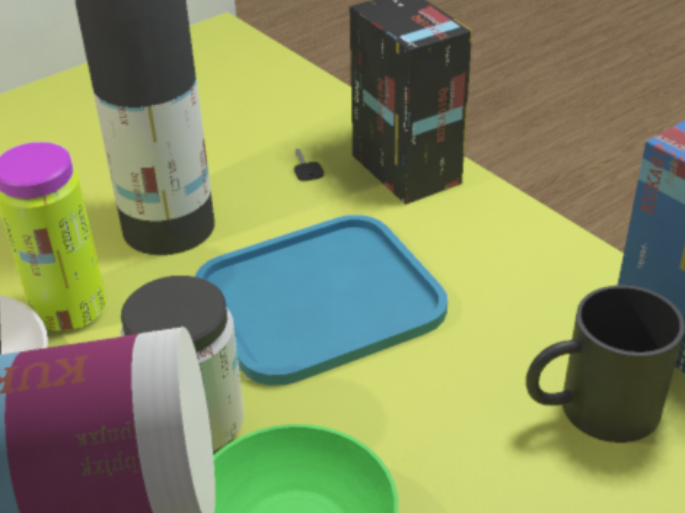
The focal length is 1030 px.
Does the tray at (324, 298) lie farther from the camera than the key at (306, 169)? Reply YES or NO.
NO
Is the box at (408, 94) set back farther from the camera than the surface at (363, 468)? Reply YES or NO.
YES
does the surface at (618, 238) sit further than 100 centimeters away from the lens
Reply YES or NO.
YES
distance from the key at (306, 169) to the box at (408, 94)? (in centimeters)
approx. 16.3 centimeters
